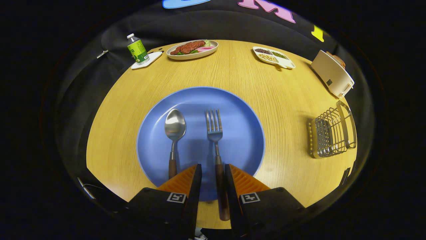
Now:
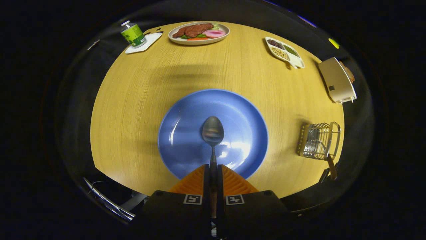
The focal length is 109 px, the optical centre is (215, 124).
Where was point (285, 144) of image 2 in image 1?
[292, 144]
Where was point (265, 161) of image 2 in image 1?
[268, 167]
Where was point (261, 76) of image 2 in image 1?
[250, 78]
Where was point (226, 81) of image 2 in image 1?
[213, 84]
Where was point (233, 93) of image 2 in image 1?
[218, 89]
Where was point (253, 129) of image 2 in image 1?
[245, 123]
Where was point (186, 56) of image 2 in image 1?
[180, 69]
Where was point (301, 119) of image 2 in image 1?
[305, 115]
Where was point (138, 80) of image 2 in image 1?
[137, 90]
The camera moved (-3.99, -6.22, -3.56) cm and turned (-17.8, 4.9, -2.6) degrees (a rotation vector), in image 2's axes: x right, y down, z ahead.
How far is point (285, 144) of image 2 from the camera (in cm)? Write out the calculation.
Same point in image 1: (292, 144)
Lens distortion: too large to triangulate
Estimated depth ≈ 22.4 cm
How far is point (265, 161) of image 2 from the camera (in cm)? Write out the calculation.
Same point in image 1: (268, 167)
Lens distortion: too large to triangulate
Estimated depth ≈ 21.6 cm
